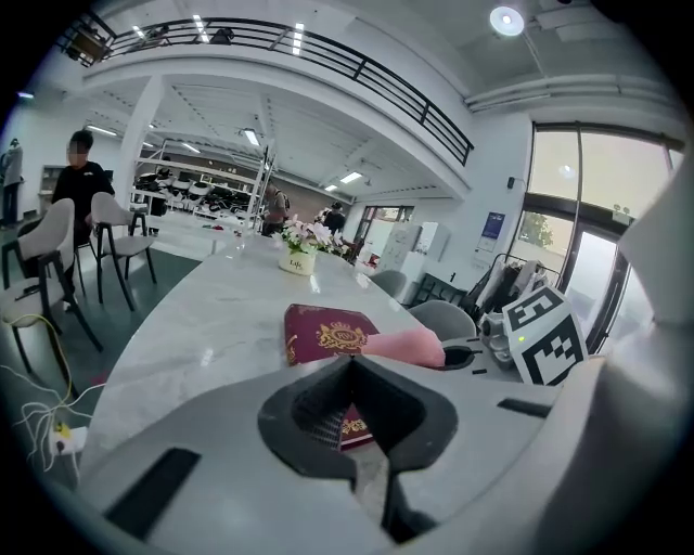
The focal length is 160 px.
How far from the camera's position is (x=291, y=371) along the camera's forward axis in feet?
0.260

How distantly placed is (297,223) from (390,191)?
16.019 feet

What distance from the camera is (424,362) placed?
15.9cm

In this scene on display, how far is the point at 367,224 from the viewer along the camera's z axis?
505.7 centimetres

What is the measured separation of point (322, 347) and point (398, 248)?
363.8 centimetres

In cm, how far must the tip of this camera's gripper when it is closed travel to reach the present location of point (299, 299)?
31.5

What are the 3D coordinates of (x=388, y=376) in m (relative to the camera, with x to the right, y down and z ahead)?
(0.020, 0.051, 0.073)

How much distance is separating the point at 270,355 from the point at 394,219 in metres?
4.805

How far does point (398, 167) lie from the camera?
121.58 inches

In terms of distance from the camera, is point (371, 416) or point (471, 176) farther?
point (471, 176)

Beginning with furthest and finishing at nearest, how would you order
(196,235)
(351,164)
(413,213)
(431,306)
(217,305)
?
(413,213), (351,164), (196,235), (431,306), (217,305)

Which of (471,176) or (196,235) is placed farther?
(471,176)

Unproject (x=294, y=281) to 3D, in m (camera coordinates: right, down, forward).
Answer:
(-0.165, 0.019, 0.495)

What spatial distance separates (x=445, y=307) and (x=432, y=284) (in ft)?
8.145

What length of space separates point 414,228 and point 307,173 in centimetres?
418.5

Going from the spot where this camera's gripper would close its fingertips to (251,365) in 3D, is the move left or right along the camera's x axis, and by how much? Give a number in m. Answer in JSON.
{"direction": "left", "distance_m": 0.135}

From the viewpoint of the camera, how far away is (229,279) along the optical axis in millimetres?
354

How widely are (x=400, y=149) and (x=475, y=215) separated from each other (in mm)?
1796

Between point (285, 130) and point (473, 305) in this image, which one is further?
point (285, 130)

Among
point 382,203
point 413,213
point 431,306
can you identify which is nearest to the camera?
point 431,306

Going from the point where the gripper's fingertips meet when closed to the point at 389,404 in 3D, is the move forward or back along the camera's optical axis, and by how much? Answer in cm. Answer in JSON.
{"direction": "back", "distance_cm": 4.4}

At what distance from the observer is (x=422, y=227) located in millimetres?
3156

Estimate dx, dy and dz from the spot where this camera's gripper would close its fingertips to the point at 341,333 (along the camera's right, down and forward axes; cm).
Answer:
(-1.8, 4.0, 14.3)

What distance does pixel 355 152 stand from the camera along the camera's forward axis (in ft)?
9.594

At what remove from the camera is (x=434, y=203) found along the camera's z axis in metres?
3.393

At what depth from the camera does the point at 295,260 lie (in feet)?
1.758

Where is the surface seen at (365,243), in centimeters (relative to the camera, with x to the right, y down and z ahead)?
(58.6, -102.1, 514.3)
